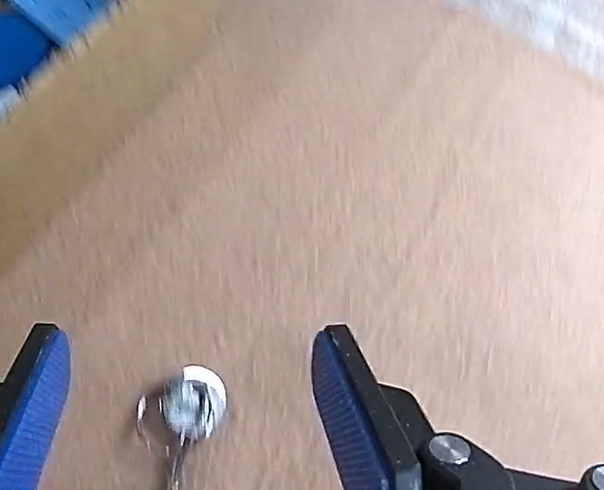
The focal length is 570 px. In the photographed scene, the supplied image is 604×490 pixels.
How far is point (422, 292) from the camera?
7.58 inches

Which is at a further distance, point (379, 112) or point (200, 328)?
point (379, 112)

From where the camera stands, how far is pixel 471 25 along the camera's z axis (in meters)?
0.24

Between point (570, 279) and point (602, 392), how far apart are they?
44 millimetres

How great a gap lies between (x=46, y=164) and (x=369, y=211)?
0.367 feet

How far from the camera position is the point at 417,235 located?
0.20 m

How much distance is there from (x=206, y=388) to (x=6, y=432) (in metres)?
0.10

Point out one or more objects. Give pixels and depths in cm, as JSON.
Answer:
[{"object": "small metal lock", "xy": [182, 412], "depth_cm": 16.8}]

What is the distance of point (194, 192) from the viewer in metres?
0.20

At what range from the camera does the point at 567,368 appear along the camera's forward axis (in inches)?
7.25

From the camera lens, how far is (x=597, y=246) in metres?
0.20

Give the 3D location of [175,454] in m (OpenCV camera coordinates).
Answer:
(-0.037, 0.066, 0.166)

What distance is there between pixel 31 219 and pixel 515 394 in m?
0.17

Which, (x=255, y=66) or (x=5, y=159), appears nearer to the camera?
(x=5, y=159)

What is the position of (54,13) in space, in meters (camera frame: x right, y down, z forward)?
(-0.101, -0.097, 0.207)

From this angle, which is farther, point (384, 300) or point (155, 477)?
point (384, 300)

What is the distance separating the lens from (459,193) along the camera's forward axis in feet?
0.68

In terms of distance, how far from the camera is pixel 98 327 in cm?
18.1
